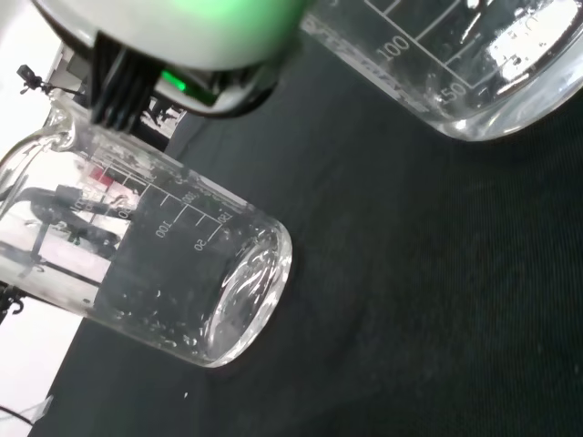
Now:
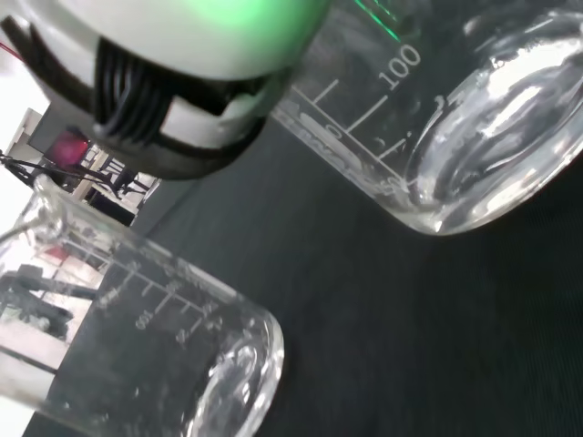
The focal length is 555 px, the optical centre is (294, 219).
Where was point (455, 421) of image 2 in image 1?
[429, 307]
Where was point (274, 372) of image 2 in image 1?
[281, 275]
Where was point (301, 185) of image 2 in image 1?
[315, 101]
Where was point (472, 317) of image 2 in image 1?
[453, 216]
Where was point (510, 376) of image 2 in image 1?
[478, 266]
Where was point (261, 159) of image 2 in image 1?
[281, 78]
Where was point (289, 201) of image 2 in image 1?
[304, 118]
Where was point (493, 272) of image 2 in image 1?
[475, 174]
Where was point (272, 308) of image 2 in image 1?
[284, 217]
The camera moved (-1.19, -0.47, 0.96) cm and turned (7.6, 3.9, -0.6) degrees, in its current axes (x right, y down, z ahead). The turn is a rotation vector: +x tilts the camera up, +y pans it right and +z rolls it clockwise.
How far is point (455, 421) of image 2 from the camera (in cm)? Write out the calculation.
Match in image 1: (429, 307)
Lens distortion: small
Without the rotation = (429, 307) rotated by (-7.6, -3.9, 0.6) degrees = (392, 384)
Disparity in x = 392 - 455 = -63 px
Pixels from centre = 392 - 294 = 98 px
Depth = (focal length × move right - pixels from centre × move ahead) / disparity = (555 × (-1.19) - 98 × 0.96) / (-63) = (-660.45 - 94.08) / (-63) = -754.53 / (-63) = 12.0 cm
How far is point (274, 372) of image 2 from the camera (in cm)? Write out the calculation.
Match in image 1: (281, 275)
Lens distortion: small
Without the rotation = (281, 275) rotated by (-7.6, -3.9, 0.6) degrees = (241, 351)
Disparity in x = 241 - 274 = -33 px
Pixels from centre = 241 - 294 = -53 px
Depth = (focal length × move right - pixels from centre × move ahead) / disparity = (555 × (-1.19) - (-53) × 0.96) / (-33) = (-660.45 - (-50.88)) / (-33) = -609.57 / (-33) = 18.5 cm
